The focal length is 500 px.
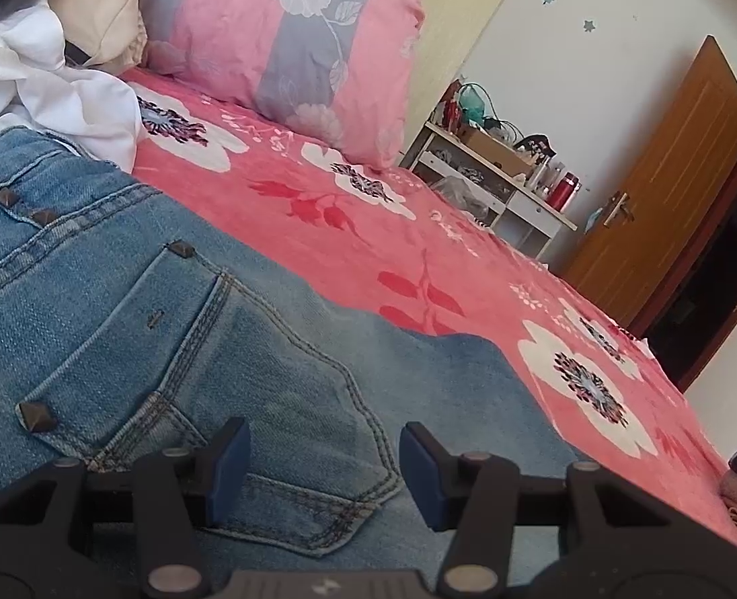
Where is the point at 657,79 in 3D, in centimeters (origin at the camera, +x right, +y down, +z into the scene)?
(167.2, -125.1, 232.2)

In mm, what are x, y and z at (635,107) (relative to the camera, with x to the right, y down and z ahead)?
(1520, -1078, 2389)

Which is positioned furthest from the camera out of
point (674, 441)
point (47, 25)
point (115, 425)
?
point (674, 441)

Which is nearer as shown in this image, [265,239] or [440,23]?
[265,239]

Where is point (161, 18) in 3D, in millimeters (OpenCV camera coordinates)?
(-314, -448, 652)

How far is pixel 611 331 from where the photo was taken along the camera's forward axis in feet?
3.882

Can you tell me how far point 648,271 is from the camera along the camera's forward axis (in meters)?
2.557

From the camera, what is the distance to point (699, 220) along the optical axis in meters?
2.500

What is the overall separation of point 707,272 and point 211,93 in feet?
10.147

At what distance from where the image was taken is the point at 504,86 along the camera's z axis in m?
2.439

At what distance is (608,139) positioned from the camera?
2.466 meters

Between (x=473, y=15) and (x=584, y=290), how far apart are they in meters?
1.467

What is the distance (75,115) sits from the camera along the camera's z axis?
0.897 feet

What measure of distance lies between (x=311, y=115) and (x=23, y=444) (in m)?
0.832

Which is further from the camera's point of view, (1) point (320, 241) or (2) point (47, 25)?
(1) point (320, 241)

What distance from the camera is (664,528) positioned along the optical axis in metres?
0.065

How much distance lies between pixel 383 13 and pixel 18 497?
3.068 feet

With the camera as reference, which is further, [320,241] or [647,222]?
[647,222]

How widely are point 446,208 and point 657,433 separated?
0.742 meters

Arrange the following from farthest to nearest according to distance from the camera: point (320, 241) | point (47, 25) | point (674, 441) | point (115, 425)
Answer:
1. point (674, 441)
2. point (320, 241)
3. point (47, 25)
4. point (115, 425)

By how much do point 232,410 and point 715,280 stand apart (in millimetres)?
3326

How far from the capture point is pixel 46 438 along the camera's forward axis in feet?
0.353

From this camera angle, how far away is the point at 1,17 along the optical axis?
25.4 centimetres
